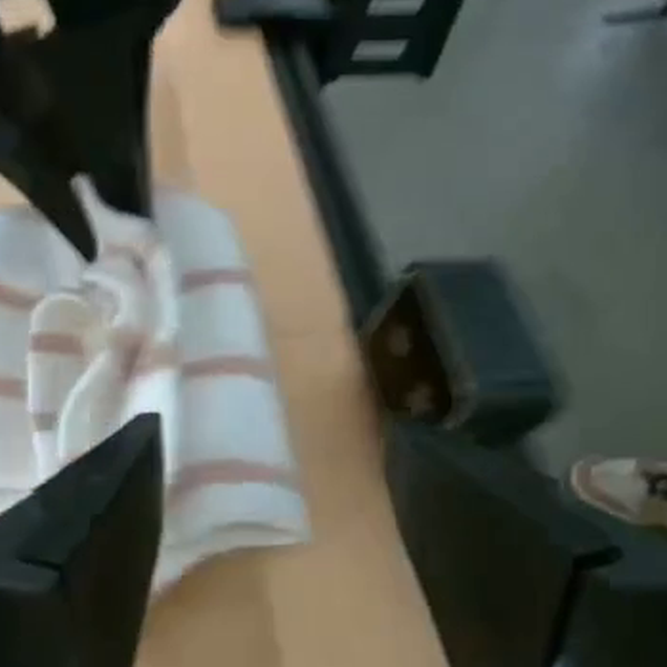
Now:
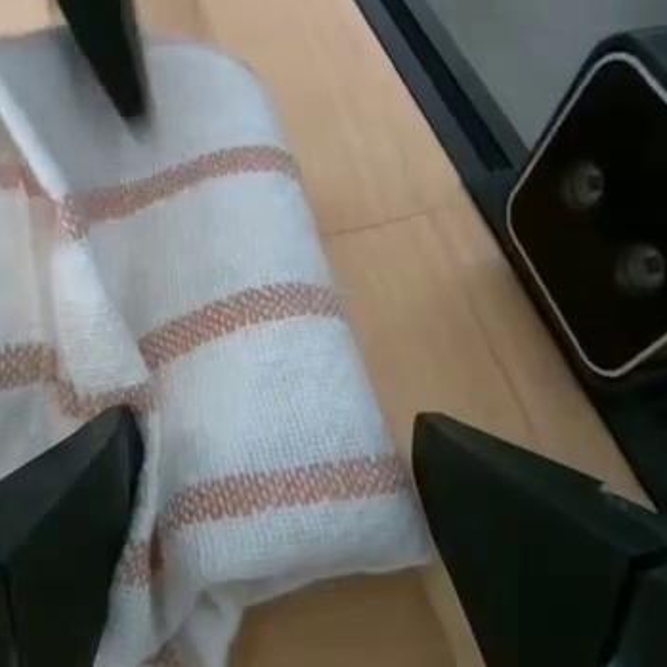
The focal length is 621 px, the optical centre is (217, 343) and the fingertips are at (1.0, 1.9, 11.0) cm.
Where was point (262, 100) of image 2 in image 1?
[235, 240]
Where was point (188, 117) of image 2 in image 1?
[186, 246]
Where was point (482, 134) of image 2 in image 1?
[369, 281]
